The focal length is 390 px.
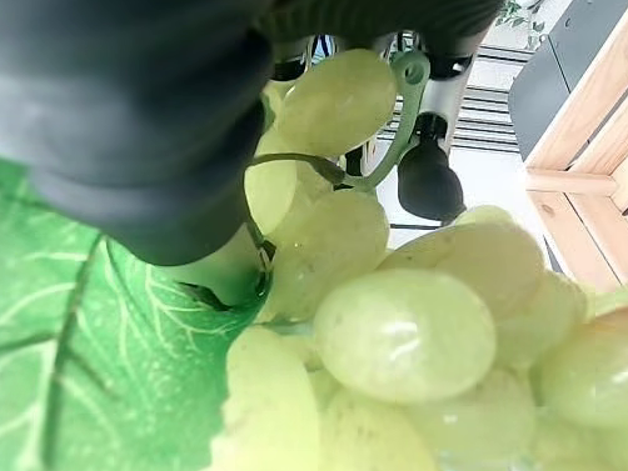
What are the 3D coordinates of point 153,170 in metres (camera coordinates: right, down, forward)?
(-0.021, -0.009, 0.052)

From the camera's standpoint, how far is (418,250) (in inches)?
3.55

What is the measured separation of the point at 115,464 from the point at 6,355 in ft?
0.10

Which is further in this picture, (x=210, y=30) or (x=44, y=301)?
(x=44, y=301)

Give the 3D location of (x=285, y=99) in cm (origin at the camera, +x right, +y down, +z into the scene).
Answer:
(-0.8, -3.6, 10.6)

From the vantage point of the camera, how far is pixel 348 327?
7.2 centimetres

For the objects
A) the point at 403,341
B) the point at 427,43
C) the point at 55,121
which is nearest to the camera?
the point at 55,121

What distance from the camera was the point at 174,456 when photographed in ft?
0.22

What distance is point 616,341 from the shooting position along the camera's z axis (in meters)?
0.08

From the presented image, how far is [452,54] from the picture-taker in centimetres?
10.0

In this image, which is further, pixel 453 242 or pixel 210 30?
pixel 453 242

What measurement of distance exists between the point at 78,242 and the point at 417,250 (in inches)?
3.08

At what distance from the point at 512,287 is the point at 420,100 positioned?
0.195 ft

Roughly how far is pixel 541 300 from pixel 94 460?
92 mm

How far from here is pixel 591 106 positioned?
0.45 metres

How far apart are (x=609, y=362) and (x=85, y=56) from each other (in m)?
0.10

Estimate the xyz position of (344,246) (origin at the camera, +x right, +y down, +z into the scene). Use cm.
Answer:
(0.7, 0.3, 9.2)

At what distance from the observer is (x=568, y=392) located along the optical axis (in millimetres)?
81

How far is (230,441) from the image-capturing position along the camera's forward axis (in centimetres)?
6.8

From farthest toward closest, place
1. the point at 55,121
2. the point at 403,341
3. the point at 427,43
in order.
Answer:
the point at 427,43 > the point at 403,341 > the point at 55,121

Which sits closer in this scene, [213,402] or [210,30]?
[210,30]

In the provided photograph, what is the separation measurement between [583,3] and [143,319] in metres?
0.89

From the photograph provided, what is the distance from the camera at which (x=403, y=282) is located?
74 mm
